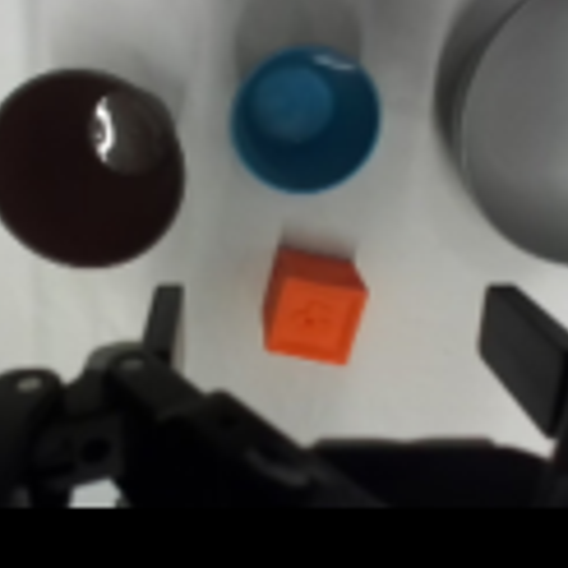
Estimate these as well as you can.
Pixel (80, 344) appears at a camera distance of forty-one centimetres.
From the viewpoint of this photo, the brown cup @ (85, 168) is thirty-four centimetres away.
From the lens, pixel (496, 413) is about forty-six centimetres away.
The depth of pixel (385, 417) is forty-five centimetres.
The distance from the camera to pixel (427, 320) is forty-two centimetres.
Of pixel (311, 417) and pixel (122, 99), the one nearer the lens is pixel (122, 99).
The distance between the lens and pixel (344, 242) is thirty-nine centimetres.
